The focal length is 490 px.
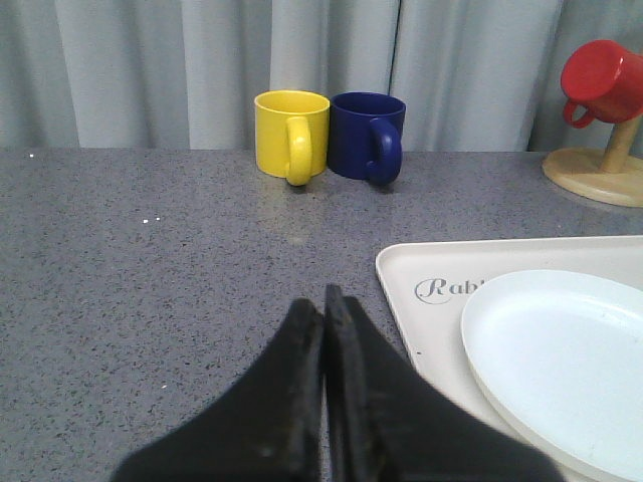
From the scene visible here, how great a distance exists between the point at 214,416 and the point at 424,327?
0.32 m

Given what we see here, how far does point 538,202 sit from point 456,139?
16.9 centimetres

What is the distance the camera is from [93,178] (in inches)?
21.90

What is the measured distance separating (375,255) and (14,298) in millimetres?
291

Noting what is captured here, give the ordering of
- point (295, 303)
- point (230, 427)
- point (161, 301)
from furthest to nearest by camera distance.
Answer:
point (161, 301)
point (295, 303)
point (230, 427)

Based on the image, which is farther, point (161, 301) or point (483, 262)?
point (483, 262)

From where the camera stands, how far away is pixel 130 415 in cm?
29.2

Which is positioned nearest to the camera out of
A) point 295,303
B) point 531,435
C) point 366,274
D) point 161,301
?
point 295,303

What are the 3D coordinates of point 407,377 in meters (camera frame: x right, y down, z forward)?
(0.014, 0.026, 0.081)

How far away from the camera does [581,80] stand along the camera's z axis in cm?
51.7

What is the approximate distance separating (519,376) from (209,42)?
18.64 inches

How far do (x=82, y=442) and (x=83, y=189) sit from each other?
0.32m

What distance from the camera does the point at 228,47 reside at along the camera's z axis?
58.6 cm

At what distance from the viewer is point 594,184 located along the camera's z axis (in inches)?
22.68

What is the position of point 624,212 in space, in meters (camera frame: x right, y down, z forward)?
(0.329, -0.007, 0.542)

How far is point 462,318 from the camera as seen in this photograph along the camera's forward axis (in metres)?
0.34

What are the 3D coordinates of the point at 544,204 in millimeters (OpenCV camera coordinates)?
(246, -16, 550)

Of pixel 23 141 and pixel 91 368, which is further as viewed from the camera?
pixel 23 141

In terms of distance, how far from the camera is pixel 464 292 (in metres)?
0.41

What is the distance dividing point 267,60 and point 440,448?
0.60 meters

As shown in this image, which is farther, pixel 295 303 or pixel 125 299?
pixel 125 299

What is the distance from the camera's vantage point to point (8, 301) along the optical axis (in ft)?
1.22

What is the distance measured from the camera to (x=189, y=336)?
1.143ft
